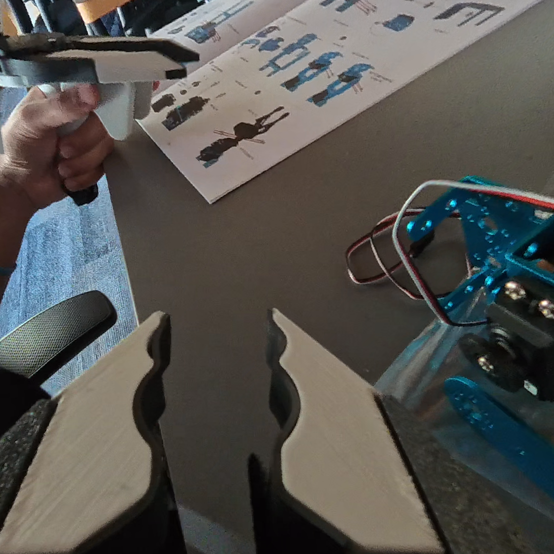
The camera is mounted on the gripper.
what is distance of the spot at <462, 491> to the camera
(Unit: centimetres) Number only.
7.0
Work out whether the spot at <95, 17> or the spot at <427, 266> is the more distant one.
spot at <95, 17>
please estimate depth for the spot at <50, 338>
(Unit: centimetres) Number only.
40.0
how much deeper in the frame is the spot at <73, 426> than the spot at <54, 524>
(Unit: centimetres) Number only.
2.1
